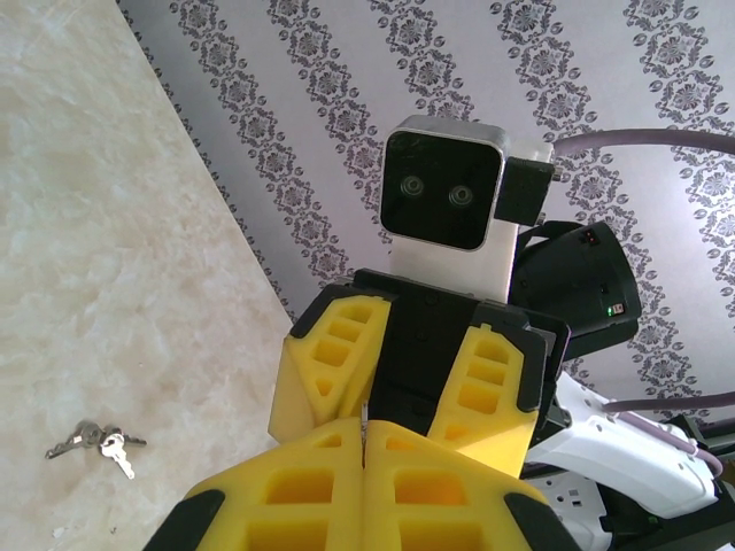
the depth at the point at (283, 483) in cm?
7.1
depth of the point at (30, 129) relative to the point at (488, 153), how much more
I need it in cm.
27.3
I'd like to know the distance between the point at (396, 123) and the point at (665, 93). I need it in cm.
34.3
Is the point at (277, 502) located more distant from the camera compared to the point at (665, 93)?
no
Does the point at (22, 95) or the point at (396, 123) sit farther from the camera?
point at (396, 123)
